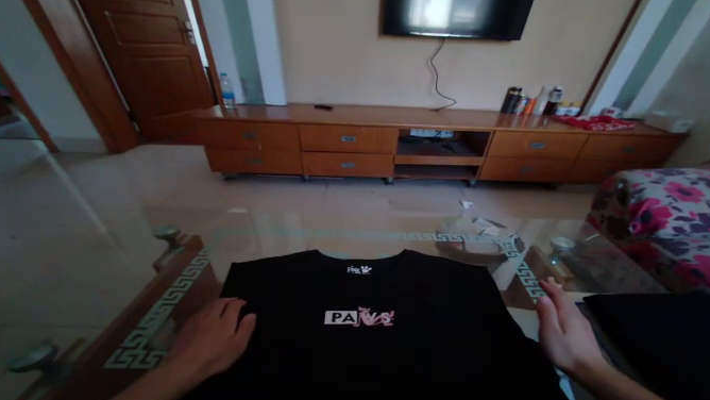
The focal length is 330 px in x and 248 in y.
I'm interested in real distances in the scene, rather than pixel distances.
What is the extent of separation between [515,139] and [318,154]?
37.40 inches

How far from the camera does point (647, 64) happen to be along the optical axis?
1563 mm

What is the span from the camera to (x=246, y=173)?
1.818m

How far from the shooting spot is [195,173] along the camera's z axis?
6.281 ft

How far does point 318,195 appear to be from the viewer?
1840 mm

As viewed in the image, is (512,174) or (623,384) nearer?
(623,384)

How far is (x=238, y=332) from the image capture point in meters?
0.429

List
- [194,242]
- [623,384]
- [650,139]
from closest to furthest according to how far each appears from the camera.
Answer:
[623,384]
[194,242]
[650,139]

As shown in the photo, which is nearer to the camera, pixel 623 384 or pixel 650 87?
pixel 623 384

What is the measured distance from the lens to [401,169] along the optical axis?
5.644 ft

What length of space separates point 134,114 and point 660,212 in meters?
2.538

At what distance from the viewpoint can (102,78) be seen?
1.884 m

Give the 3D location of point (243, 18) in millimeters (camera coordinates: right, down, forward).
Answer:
(-484, -1048, 1573)

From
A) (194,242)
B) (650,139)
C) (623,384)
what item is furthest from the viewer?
(650,139)

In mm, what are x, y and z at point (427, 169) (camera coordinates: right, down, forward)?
(376, -204, 1710)

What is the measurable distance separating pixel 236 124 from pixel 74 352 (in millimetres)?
1357

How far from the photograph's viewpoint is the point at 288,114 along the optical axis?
184.6cm

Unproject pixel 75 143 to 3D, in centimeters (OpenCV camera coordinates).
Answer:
(-156.6, -41.5, 198.4)

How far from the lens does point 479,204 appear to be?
69.48 inches

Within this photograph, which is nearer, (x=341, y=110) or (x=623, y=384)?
(x=623, y=384)

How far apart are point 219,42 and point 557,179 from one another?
186.7 centimetres

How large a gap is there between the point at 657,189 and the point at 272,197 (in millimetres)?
1708

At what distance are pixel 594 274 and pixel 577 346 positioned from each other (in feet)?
2.712
